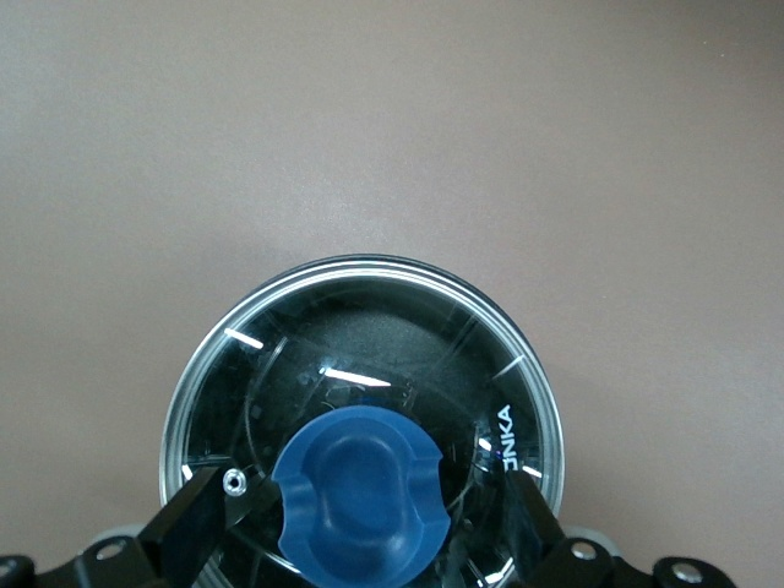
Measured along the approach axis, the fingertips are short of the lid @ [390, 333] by 2 inches.
